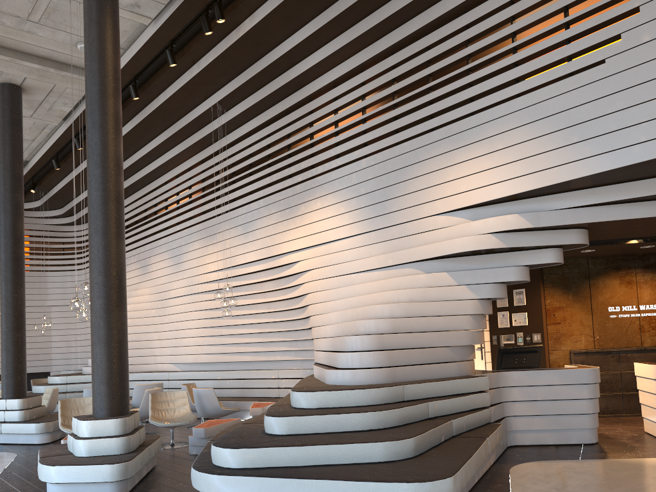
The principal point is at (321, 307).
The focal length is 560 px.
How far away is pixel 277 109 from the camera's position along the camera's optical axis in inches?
372

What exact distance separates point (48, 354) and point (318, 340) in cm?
1200

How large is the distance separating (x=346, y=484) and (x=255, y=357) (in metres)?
6.97

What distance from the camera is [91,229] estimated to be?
19.7 feet

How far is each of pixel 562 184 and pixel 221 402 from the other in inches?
269

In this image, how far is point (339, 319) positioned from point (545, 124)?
11.4 feet

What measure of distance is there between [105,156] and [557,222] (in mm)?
4925

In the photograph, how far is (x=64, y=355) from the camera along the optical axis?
17057mm

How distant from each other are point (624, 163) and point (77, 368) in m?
15.9

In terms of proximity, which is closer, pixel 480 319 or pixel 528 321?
pixel 480 319

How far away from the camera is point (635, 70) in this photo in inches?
205

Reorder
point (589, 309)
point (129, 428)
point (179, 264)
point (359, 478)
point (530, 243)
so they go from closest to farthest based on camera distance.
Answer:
point (359, 478) < point (129, 428) < point (530, 243) < point (589, 309) < point (179, 264)

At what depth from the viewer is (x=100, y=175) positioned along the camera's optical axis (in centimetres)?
601

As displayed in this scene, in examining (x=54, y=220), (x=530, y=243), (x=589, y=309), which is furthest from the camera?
(x=54, y=220)

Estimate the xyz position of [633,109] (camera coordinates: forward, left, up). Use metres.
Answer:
(5.22, -2.89, 1.82)

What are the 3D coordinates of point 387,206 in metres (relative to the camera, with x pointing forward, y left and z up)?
(7.58, -0.88, 1.35)

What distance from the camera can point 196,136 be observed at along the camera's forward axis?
36.1 ft

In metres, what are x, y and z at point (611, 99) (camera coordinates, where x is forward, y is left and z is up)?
(5.37, -2.76, 1.97)

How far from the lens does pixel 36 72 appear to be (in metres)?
9.24

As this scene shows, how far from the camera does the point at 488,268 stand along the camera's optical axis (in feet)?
21.9

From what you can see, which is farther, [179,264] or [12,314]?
[179,264]

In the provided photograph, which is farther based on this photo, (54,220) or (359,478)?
(54,220)

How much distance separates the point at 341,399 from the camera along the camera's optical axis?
17.9 feet
